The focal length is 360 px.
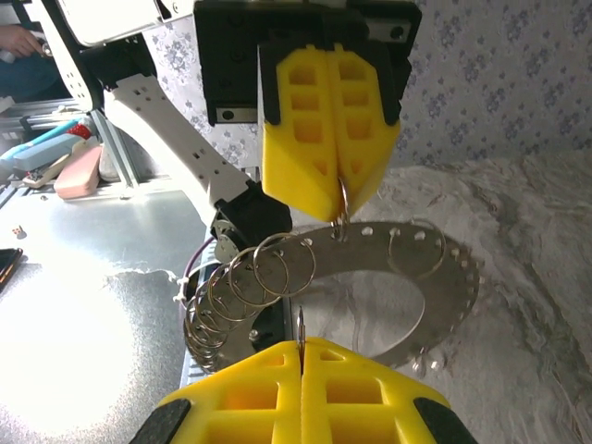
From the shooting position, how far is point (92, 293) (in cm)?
51.1

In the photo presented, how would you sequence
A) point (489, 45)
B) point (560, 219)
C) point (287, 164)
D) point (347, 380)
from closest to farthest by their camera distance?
point (347, 380) < point (287, 164) < point (560, 219) < point (489, 45)

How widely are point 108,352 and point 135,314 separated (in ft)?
0.19

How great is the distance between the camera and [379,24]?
166mm

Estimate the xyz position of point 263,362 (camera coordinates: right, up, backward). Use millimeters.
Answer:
(-8, -31, -79)

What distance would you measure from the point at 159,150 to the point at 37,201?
1.508 feet

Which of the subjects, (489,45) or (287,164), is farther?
(489,45)

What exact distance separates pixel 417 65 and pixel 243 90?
0.57m

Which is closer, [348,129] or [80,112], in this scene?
[348,129]

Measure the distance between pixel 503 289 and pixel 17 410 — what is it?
59.1 centimetres

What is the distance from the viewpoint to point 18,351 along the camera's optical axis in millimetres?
448

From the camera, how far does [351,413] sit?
0.06 metres

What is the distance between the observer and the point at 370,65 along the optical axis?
0.14m

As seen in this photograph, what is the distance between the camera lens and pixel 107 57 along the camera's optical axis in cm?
40.0

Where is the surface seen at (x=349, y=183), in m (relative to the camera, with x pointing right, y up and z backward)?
(0.018, 0.013, -0.124)

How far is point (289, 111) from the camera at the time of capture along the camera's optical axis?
128 mm

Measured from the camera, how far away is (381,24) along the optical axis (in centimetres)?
16.6
